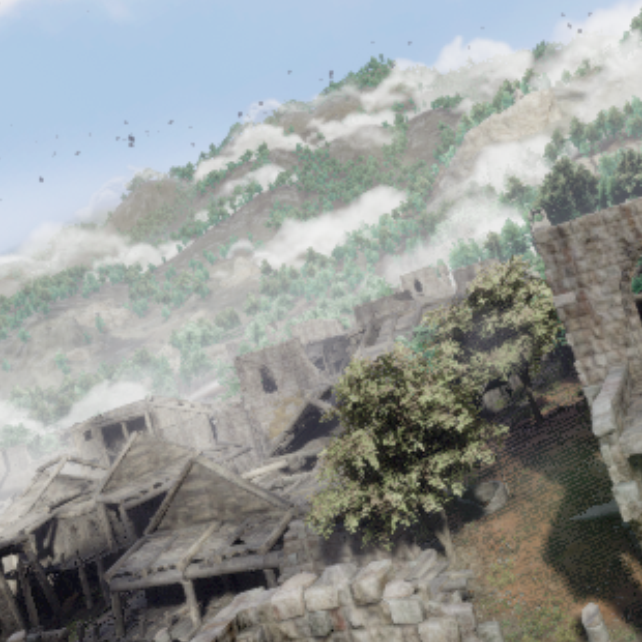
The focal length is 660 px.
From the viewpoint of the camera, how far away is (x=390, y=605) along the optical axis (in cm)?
1172

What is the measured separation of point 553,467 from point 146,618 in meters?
19.8

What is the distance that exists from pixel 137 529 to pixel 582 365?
38.2 meters

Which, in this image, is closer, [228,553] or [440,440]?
[440,440]

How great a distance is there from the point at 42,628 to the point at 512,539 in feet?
96.6

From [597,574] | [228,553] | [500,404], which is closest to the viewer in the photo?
[597,574]

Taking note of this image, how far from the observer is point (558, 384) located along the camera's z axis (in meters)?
43.3

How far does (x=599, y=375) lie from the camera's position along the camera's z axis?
19605 millimetres

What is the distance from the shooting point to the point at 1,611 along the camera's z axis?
140ft

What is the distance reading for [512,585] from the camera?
69.6 ft

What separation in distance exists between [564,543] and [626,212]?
1112 cm

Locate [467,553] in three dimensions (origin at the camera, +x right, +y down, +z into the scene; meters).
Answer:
(5.26, 8.04, 23.62)

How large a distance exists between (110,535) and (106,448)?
1015 inches

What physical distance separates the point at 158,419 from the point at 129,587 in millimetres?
43982

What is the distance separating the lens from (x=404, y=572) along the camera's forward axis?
2107cm

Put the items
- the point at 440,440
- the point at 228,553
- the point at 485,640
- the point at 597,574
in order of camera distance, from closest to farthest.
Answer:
the point at 485,640
the point at 597,574
the point at 440,440
the point at 228,553

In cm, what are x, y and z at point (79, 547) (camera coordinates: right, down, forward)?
(-1549, 1494, 5064)

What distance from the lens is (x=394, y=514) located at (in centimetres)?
2126

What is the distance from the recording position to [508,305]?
32.8 meters

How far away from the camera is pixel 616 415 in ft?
48.8

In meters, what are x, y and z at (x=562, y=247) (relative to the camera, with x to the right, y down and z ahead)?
(7.57, -2.22, 19.58)

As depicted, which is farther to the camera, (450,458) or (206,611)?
(206,611)

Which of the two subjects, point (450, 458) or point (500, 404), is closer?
point (450, 458)
